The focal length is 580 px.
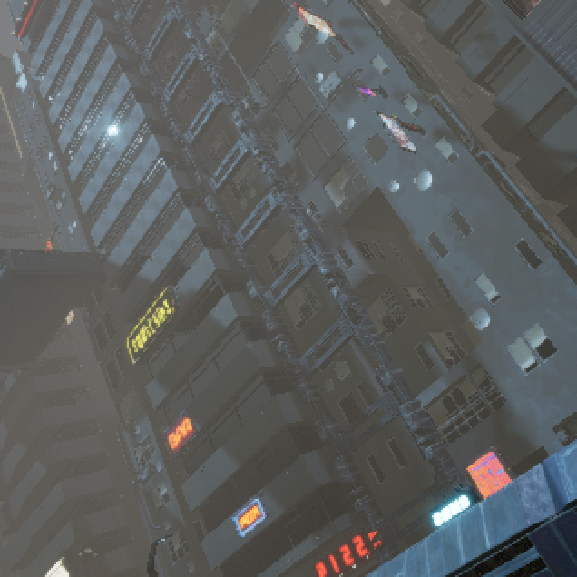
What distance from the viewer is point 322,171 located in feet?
98.4

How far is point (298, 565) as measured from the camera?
29.6m

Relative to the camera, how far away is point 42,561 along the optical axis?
49.1 m

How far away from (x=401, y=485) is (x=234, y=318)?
37.0 feet

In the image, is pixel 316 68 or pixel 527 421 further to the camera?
pixel 316 68

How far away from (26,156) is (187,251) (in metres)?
39.1

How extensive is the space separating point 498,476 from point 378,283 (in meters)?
10.6

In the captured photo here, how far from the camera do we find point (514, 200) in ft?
77.6

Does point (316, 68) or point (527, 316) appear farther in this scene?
point (316, 68)

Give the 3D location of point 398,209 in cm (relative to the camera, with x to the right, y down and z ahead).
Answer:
(522, -374, 2647)

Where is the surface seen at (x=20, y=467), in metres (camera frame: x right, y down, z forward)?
(-21.53, 14.43, 53.55)

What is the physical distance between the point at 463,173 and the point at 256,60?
18.6 meters

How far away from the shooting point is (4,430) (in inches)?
2168

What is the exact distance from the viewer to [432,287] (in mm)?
30278

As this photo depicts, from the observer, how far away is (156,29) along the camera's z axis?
37943 mm

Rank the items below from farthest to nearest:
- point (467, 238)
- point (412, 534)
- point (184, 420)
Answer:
point (184, 420), point (412, 534), point (467, 238)

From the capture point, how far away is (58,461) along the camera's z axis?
4849 cm

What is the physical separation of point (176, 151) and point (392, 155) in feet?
49.6

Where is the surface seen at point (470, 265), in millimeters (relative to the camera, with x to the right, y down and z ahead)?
(7798, -990, 23765)

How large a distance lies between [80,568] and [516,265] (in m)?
38.1

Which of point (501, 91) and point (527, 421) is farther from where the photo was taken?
point (501, 91)

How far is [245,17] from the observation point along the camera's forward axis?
1360 inches

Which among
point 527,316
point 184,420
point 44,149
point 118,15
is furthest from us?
point 44,149
